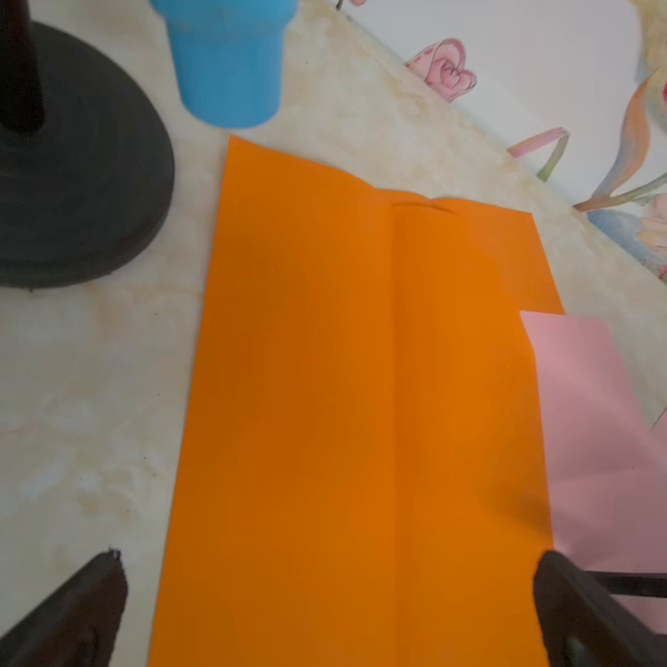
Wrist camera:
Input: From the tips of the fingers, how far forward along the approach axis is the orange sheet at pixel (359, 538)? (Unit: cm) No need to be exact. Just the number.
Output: 6
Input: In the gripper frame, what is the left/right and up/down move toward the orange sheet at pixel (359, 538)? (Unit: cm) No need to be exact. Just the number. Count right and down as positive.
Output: [1, 7]
